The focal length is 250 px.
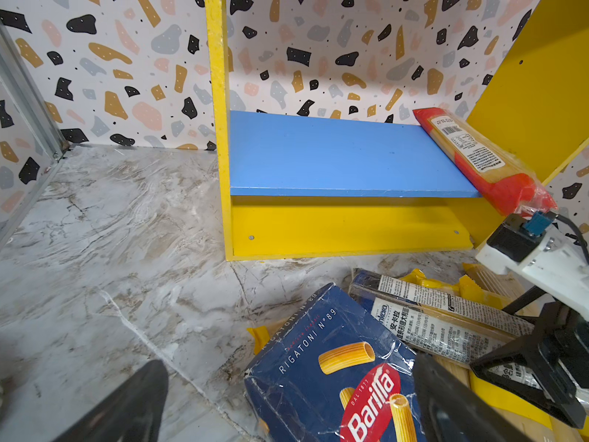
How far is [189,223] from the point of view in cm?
44.3

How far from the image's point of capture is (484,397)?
27.3cm

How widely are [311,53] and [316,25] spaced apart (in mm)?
45

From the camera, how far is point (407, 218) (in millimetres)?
528

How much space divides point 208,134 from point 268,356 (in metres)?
0.53

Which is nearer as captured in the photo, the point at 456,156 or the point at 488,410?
the point at 488,410

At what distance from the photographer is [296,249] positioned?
1.406 feet

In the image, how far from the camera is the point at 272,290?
0.38 m

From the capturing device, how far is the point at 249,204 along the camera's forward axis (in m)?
0.48

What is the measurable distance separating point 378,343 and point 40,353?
389 mm

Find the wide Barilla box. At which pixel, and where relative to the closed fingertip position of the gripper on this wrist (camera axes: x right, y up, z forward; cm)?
(324, 375), offset (3.1, -8.3, 14.0)

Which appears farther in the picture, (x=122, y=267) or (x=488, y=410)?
(x=122, y=267)

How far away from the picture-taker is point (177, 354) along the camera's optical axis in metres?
0.30

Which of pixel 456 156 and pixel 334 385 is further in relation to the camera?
pixel 456 156

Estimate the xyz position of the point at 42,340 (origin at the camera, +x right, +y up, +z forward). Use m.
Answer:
(-0.305, -0.135, 0.288)

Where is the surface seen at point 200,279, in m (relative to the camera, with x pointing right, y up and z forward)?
(-0.144, -0.084, 0.374)

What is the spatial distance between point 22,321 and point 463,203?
2.490 ft

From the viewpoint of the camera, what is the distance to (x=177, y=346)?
30.7 centimetres
